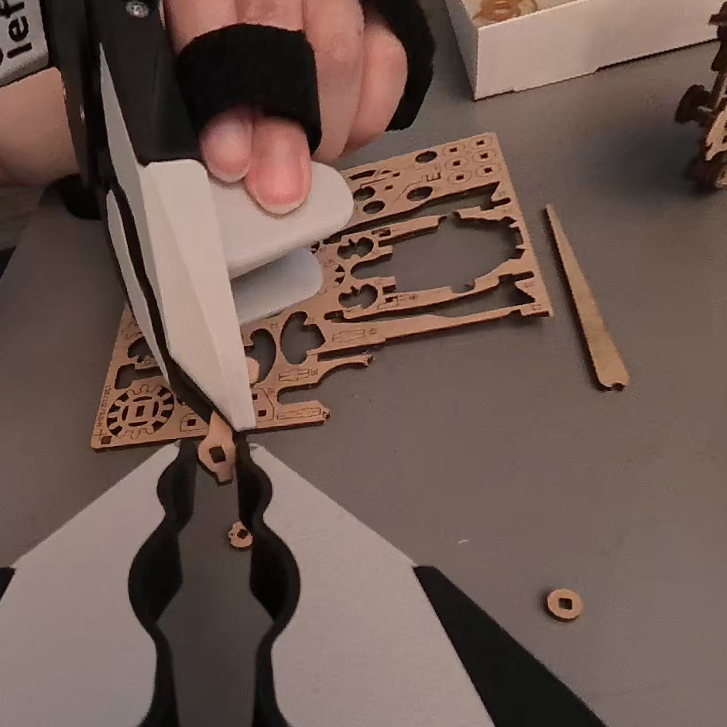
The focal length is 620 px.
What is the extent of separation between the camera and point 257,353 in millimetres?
270

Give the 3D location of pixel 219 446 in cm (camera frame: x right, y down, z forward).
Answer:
(-3.7, 2.2, 15.4)

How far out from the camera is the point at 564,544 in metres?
0.20

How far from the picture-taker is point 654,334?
25.1cm

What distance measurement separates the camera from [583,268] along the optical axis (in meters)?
0.28

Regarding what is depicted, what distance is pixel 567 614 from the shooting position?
6.94 inches

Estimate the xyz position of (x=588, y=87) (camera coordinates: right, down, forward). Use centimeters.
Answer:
(10.0, -12.6, 37.5)

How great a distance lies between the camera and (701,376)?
0.24 meters

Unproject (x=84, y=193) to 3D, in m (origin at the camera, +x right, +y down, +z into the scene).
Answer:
(-0.167, -0.098, 0.370)

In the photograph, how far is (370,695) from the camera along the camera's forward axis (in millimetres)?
70

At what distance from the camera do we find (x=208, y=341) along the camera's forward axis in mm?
149

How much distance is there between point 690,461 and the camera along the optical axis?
0.697 ft
